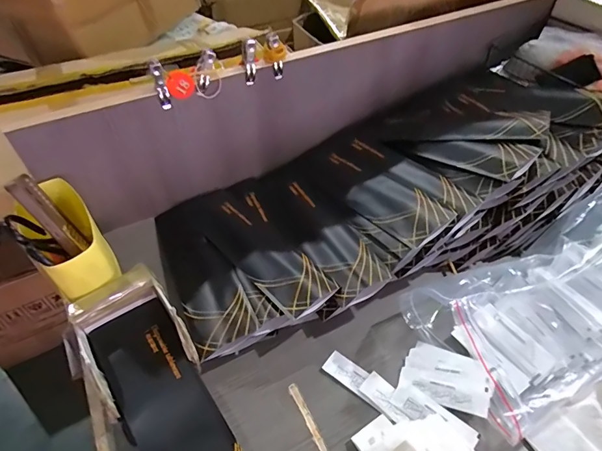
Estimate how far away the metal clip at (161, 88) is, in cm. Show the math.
Edge pixels: (152, 59), (170, 109)
Real size ≈ 6.7 cm
Apparent size = sqrt((170 - 152)^2 + (109 - 59)^2) = 53 px
Focal length ≈ 400 px
Depth = focal length * real size / apparent size = 400 * 6.7 / 53 = 50.6 cm
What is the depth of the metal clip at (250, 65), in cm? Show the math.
Edge pixels: (249, 38), (249, 85)
Real size ≈ 6.4 cm
Apparent size = 85 - 38 = 47 px
Depth = focal length * real size / apparent size = 400 * 6.4 / 47 = 54.5 cm
